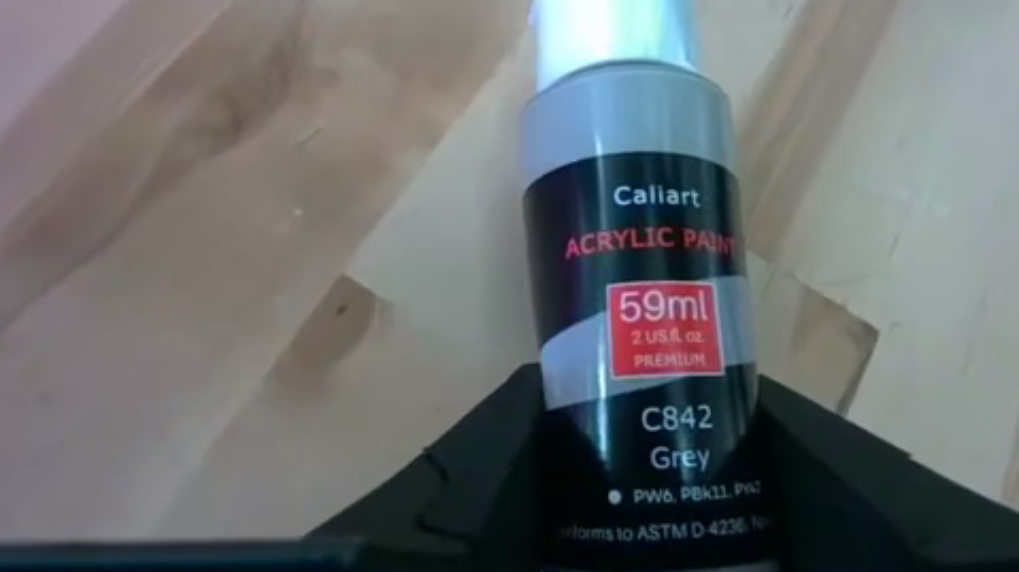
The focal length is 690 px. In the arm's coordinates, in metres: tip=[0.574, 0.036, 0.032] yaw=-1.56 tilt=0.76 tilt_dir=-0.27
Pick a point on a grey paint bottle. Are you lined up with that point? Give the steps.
Grey paint bottle: at (639, 294)
Where the gripper would land if lowered straight down: (646, 398)
Error right in the picture ≈ -0.010 m
Error up in the picture ≈ 0.007 m
Picture right, in the arm's axes = (cos(yaw), sin(yaw)) = (cos(-1.56), sin(-1.56)) = (0.011, -1.000)
Picture up, in the arm's axes = (-sin(yaw), cos(yaw)) = (1.000, 0.011)
Move = error right · picture right + error up · picture up = -0.010 · (0.011, -1.000) + 0.007 · (1.000, 0.011) = (0.007, 0.010) m
Target = tip + move = (0.574, 0.036) + (0.007, 0.010) = (0.581, 0.046) m
Length of the move = √(0.007² + 0.010²) = 0.012 m
Lined up (within 0.02 m)? 0.012 < 0.02, so yes
